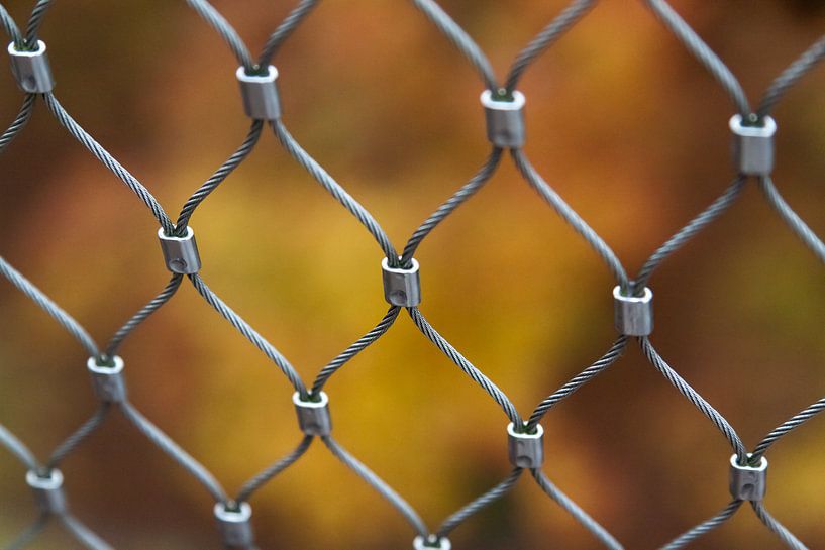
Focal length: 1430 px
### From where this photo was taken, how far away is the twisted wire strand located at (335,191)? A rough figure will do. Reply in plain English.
24cm from the camera.

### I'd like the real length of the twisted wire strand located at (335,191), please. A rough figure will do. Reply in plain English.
3cm, roughly.

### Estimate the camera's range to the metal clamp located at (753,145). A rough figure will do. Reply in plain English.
22cm, roughly.

